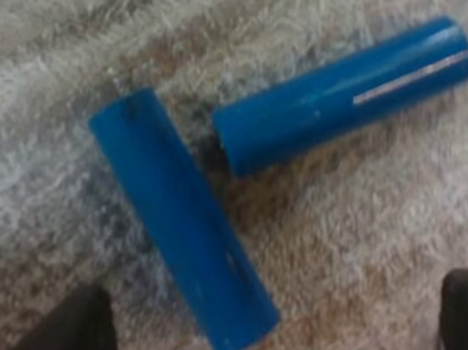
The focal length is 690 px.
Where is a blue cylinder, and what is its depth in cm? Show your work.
Position in the image: (334, 100)
Edge pixels: (332, 63), (359, 127)
Size in pixels = sqrt((359 - 332)**2 + (127 - 63)**2) = 69 px
Actual size ~ 1.7 cm
Depth = focal length * actual size / size in pixels = 690 * 1.7 / 69 = 17.0 cm
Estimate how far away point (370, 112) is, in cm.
17.2
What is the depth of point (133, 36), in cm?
18.0
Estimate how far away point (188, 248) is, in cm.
16.4
